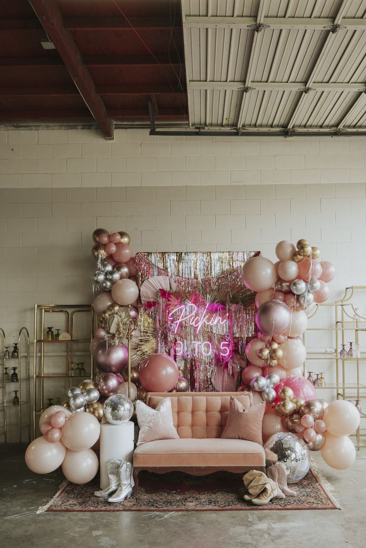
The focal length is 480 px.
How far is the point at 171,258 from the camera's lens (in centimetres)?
604

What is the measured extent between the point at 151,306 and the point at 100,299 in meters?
0.64

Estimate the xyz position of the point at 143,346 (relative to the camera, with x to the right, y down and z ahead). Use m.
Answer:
(-0.46, 0.86, 5.73)

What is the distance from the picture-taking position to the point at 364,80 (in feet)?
15.8

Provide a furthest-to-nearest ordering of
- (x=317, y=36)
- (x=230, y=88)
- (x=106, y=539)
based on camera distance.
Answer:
(x=230, y=88)
(x=317, y=36)
(x=106, y=539)

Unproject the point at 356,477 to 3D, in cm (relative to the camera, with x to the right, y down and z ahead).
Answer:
(168, 197, 466)

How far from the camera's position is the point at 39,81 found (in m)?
5.45

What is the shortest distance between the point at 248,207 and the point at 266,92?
1.57 metres

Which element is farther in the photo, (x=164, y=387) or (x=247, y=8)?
(x=164, y=387)

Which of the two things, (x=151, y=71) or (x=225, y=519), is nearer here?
(x=225, y=519)

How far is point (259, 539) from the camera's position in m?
3.41

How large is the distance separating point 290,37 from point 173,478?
13.7 ft

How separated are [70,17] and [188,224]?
2.75m

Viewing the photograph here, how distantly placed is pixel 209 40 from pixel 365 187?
10.4ft

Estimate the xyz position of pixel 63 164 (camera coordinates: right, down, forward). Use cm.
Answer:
(-156, -143, 629)

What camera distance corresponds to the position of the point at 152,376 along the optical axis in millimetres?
5062

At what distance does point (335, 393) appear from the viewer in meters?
6.11

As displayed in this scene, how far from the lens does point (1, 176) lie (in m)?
6.30

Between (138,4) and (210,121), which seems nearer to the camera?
(138,4)

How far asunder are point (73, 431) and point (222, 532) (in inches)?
59.7

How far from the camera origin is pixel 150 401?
493 cm

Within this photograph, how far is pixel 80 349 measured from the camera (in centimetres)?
617

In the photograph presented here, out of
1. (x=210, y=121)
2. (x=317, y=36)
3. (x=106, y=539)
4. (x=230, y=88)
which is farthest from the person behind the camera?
(x=210, y=121)
